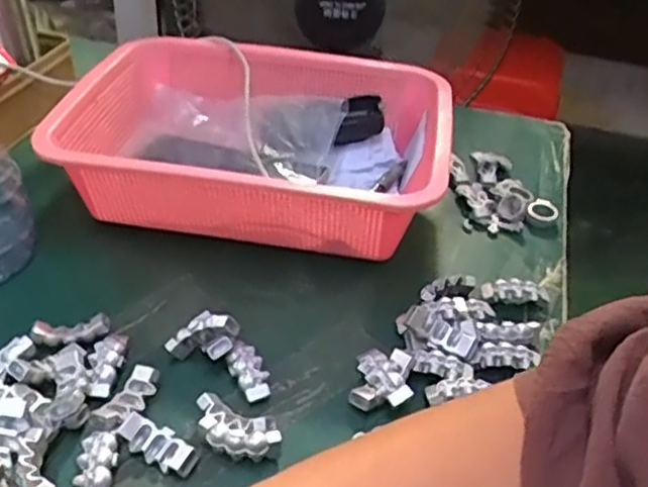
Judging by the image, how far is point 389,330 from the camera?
0.468 meters

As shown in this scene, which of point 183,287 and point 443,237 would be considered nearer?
point 183,287

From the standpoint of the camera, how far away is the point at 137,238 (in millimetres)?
527

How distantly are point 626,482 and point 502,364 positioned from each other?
179 millimetres

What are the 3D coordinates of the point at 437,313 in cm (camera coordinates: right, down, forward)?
(7.5, 4.7, 45.0)

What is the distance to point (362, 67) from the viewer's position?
0.614m

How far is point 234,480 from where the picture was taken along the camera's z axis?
37.3 centimetres

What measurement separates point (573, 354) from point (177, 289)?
0.289 metres

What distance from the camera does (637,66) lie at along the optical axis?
1.803 metres

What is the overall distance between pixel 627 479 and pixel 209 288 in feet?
1.003

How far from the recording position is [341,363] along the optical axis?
0.438 metres

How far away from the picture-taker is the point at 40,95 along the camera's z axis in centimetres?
63.3

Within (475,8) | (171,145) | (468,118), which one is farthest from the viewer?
(475,8)

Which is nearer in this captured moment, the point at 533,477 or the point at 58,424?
the point at 533,477

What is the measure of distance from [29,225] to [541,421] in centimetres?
38.7

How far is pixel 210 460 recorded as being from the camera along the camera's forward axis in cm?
37.9

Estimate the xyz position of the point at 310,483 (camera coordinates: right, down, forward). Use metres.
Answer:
(-0.006, 0.099, 0.280)

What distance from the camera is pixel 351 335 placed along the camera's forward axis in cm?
46.3

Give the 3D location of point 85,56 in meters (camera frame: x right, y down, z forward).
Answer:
(-0.293, -0.230, 0.833)

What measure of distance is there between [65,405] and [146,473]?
6.0cm

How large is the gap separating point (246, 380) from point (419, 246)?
0.194 metres

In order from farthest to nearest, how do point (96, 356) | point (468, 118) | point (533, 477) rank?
point (468, 118)
point (96, 356)
point (533, 477)
